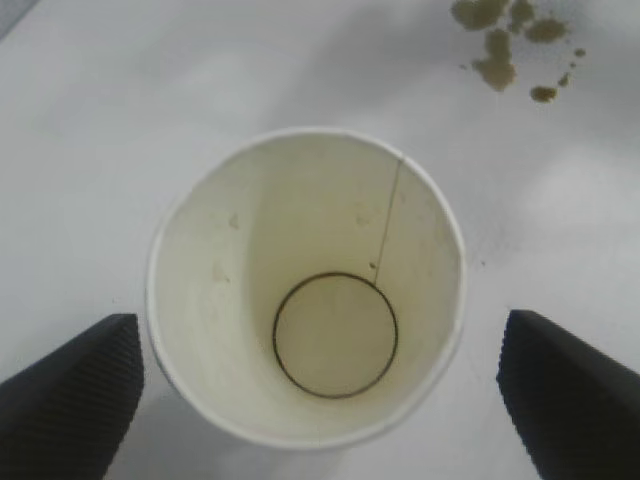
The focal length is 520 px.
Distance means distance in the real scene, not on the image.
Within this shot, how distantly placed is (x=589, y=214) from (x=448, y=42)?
0.140 meters

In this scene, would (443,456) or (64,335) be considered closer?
(443,456)

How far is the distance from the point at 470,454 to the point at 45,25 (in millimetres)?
379

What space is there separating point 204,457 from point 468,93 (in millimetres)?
246

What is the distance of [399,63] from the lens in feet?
1.075

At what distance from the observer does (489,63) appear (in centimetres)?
32.0

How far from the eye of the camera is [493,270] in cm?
26.4

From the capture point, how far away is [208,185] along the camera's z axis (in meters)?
0.171

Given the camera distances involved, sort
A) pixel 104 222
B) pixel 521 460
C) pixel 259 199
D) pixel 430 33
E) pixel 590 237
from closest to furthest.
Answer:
pixel 259 199, pixel 521 460, pixel 590 237, pixel 104 222, pixel 430 33

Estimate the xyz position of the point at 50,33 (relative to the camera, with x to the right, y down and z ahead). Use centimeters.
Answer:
(-19.1, -13.4, 36.0)

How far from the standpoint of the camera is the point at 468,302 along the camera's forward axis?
25.9 centimetres

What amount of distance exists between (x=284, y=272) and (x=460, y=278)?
0.107 meters

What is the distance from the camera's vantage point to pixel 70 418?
0.091 meters

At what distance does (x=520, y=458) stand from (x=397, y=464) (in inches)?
2.11

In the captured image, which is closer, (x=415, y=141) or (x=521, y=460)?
(x=521, y=460)

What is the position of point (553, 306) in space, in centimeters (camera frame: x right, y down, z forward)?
(11.1, 3.9, 25.3)

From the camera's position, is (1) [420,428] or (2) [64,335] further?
(2) [64,335]

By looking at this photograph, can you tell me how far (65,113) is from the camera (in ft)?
1.087

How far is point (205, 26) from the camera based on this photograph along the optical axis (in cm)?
35.5

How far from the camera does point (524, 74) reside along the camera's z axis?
314 millimetres

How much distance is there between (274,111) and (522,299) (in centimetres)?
18.0

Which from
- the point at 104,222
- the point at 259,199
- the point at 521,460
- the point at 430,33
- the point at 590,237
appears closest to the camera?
the point at 259,199

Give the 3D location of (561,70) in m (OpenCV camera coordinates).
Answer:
(0.141, -0.094, 0.312)
